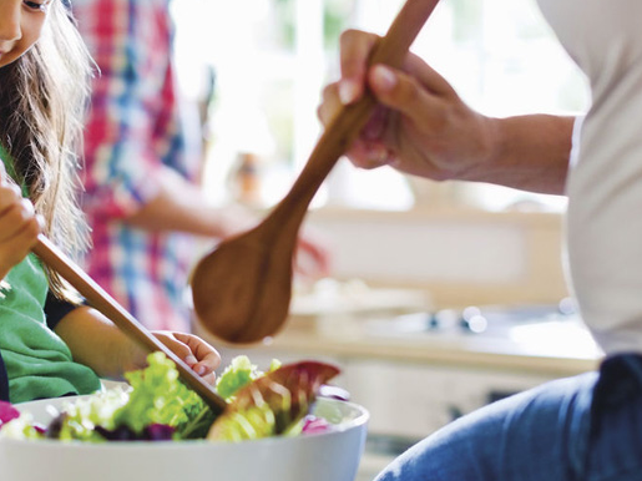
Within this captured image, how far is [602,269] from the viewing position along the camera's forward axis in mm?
662

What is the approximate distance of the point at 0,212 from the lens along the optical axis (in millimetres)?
732

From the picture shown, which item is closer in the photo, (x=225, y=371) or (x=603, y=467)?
(x=603, y=467)

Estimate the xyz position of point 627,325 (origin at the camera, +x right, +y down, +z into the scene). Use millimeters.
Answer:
(162, 45, 657)

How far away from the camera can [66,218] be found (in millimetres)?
1232

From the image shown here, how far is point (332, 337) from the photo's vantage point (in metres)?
2.57

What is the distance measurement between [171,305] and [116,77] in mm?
485

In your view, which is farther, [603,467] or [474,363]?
[474,363]

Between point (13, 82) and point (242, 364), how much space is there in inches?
18.7

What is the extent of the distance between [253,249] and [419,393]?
1.64m

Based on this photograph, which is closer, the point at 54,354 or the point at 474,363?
the point at 54,354

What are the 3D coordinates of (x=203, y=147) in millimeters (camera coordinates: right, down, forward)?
(-318, -252, 3374)

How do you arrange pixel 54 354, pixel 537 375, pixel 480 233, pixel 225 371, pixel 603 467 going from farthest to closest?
pixel 480 233 → pixel 537 375 → pixel 54 354 → pixel 225 371 → pixel 603 467

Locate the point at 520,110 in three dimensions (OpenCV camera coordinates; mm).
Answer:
(543, -355, 3378)

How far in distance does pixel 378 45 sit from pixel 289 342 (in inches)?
73.0

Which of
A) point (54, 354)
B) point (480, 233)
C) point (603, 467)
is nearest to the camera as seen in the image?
point (603, 467)

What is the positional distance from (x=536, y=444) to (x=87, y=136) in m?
1.72

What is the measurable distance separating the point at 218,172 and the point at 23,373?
2.67 meters

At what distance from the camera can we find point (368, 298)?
2852mm

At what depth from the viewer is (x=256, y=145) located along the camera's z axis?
147 inches

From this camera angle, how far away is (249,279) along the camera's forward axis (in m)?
0.82

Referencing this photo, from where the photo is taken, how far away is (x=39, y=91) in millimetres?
1230

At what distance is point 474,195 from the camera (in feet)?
10.4
